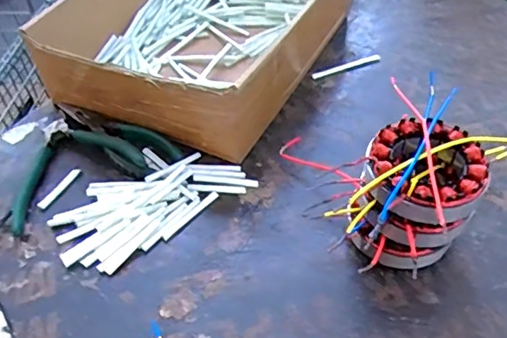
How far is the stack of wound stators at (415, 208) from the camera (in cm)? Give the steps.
Edge pixels: (414, 117), (414, 277)
Physical span ~ 12.5 cm
Span in the image = 277 - 117 = 160 px
Focal length ~ 520 px
Depth = focal length * physical span / span in the image = 520 * 12.5 / 160 = 40.6 cm
